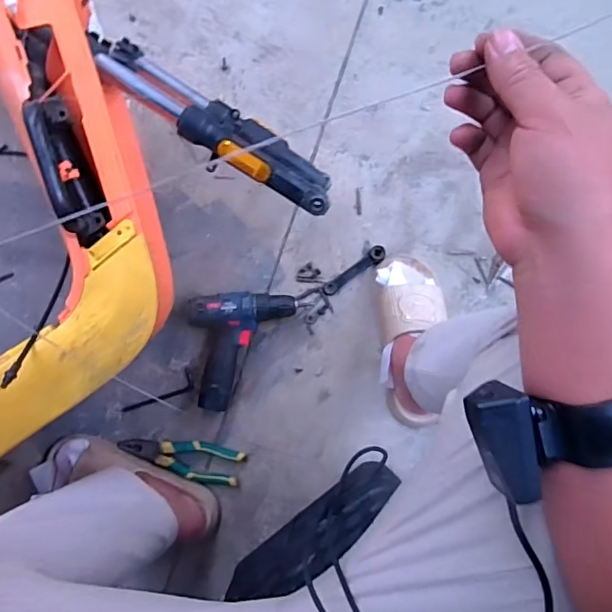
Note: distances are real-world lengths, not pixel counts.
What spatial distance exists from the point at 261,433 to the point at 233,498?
0.12 metres

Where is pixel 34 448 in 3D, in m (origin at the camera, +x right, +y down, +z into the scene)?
(-0.455, 0.239, 0.837)

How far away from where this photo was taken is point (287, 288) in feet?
2.94

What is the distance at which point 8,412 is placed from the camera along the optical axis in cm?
56.6

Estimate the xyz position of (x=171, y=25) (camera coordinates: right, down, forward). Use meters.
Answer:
(-0.257, -0.537, 0.955)

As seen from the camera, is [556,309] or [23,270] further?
[23,270]

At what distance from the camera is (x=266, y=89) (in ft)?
3.09

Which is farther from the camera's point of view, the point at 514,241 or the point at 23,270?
the point at 23,270

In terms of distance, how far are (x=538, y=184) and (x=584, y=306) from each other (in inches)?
2.75

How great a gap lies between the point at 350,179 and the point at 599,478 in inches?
28.81

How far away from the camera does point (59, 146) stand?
1.955 feet

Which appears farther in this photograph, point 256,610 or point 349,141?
point 349,141

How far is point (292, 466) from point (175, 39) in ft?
2.68

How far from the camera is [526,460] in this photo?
0.29 metres

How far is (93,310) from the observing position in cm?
58.1

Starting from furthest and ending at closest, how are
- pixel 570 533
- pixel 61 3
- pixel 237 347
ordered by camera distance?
pixel 237 347, pixel 61 3, pixel 570 533

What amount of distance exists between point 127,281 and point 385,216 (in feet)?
1.66

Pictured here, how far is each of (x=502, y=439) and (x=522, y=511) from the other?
10.9cm

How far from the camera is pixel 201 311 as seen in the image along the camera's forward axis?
838mm

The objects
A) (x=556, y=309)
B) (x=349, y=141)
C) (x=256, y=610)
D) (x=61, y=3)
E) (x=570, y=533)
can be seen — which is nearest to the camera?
(x=556, y=309)

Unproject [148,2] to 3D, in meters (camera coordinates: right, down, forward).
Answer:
(-0.303, -0.584, 0.961)

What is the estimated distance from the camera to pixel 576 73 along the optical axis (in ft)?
0.92

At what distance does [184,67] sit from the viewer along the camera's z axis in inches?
36.81
